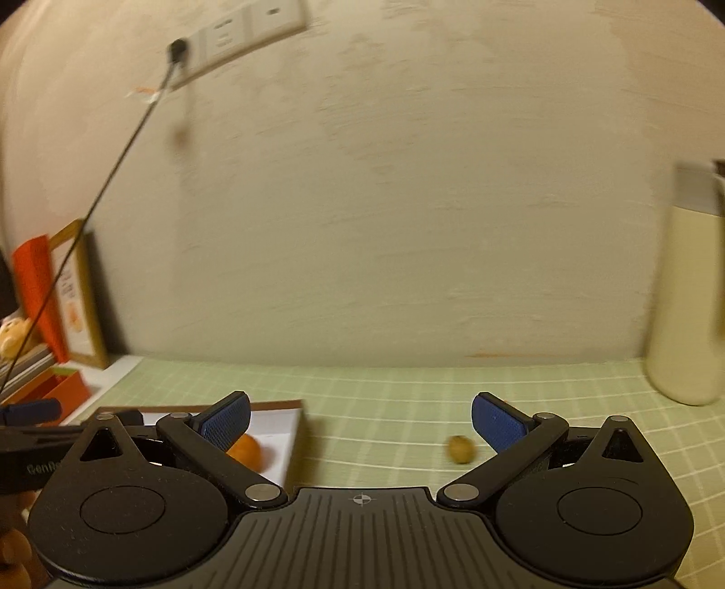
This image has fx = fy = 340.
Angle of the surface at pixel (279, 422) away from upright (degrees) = 4
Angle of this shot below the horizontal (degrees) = 19
